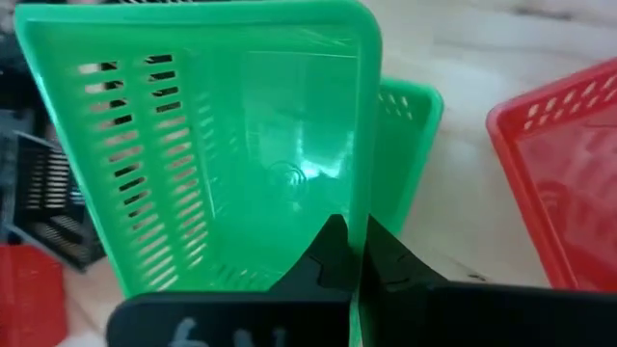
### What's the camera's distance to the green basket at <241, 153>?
16.3 cm

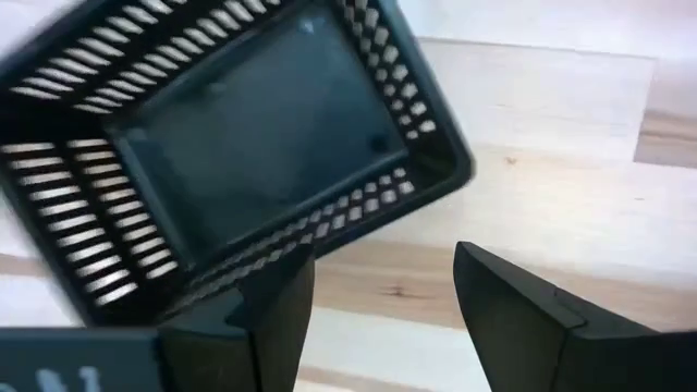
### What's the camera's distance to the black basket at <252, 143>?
17.2 cm

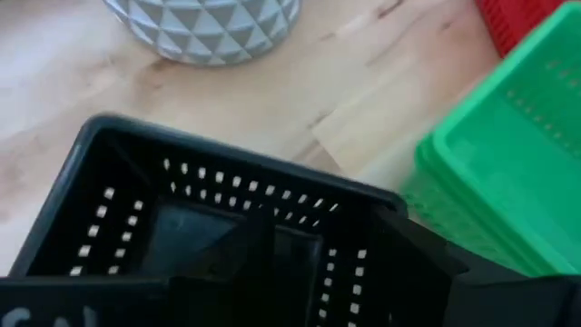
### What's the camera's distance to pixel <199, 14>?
14.3 cm

